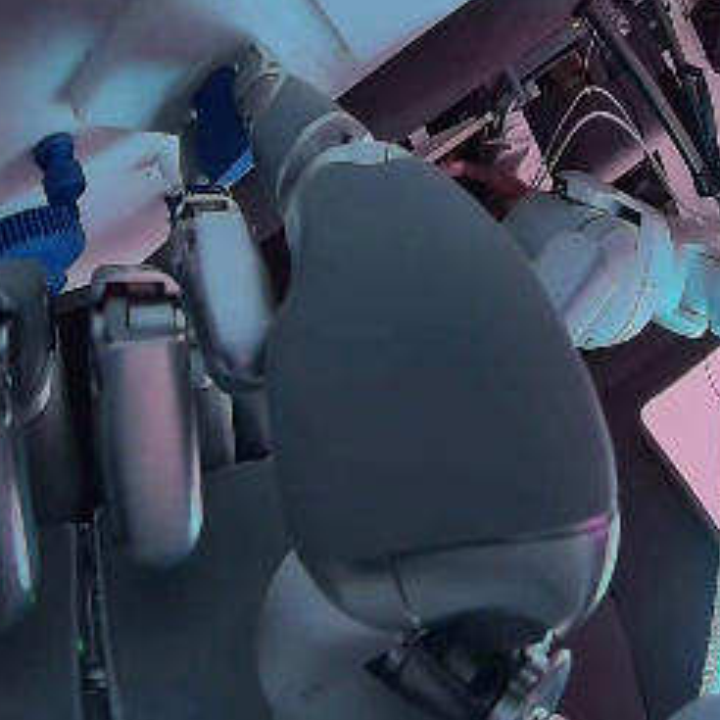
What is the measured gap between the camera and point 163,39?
0.246ft

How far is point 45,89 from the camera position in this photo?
2.65 inches

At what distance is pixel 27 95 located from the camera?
0.064 meters

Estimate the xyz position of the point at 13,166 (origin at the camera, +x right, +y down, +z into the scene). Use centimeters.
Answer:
(-10.4, -4.1, 8.2)

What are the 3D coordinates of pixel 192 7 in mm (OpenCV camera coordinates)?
(-39, -66, 72)

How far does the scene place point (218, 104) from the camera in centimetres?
10.8

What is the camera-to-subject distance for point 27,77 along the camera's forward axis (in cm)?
6.0

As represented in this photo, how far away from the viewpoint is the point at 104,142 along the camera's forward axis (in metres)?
0.108

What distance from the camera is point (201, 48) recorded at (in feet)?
0.288

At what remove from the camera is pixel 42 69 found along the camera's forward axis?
0.061m

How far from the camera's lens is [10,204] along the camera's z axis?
9.7 cm
